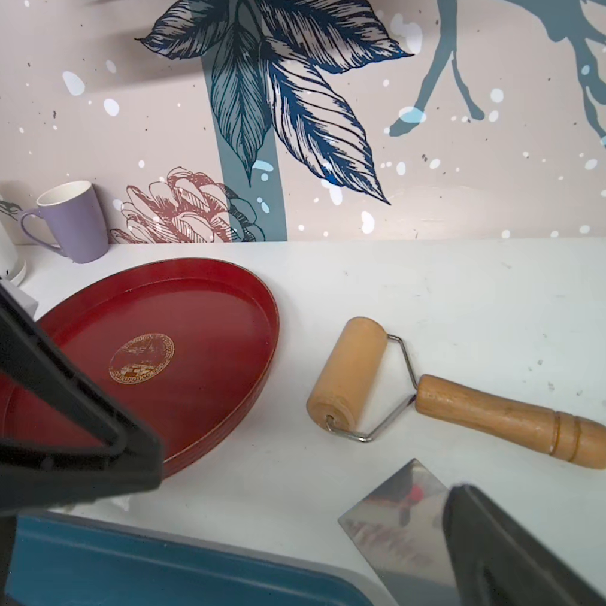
For the shortest reach from an image edge to the blue tray at pixel (x=118, y=585), should the arm enter from the right or left edge?
=> left
Does hugging the left side of the frame give more or less clearance from the red plate at pixel (x=170, y=333) than hugging the right side?
=> less
